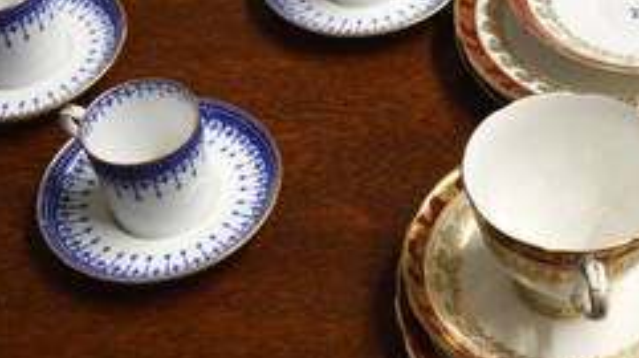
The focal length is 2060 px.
The surface at (563, 269) sits 81 cm from the camera.
The distance between the camera and the surface at (27, 38) comes out to 93 cm.
Seen from the camera, the blue patterned saucer located at (184, 250) lies at a depth of 88 cm.
The vector from the blue patterned saucer located at (184, 250) to the surface at (563, 269) has a length of 18 cm.
